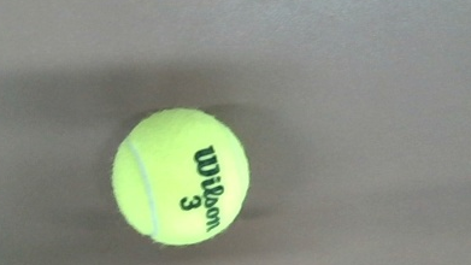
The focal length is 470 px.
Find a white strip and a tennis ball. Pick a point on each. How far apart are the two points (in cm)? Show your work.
White strip: at (142, 168), depth ≈ 21.4 cm
Tennis ball: at (180, 170), depth ≈ 21.1 cm
Difference in the image plane ≈ 1.8 cm
Depth difference = 21.4 - 21.1 = 0.3 cm
Distance = sqrt(difference in the image plane^2 + depth difference^2) = sqrt(1.8^2 + 0.3^2) = 1.8 cm
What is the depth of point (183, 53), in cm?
25.4
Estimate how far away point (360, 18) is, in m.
0.252
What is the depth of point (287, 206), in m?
0.276
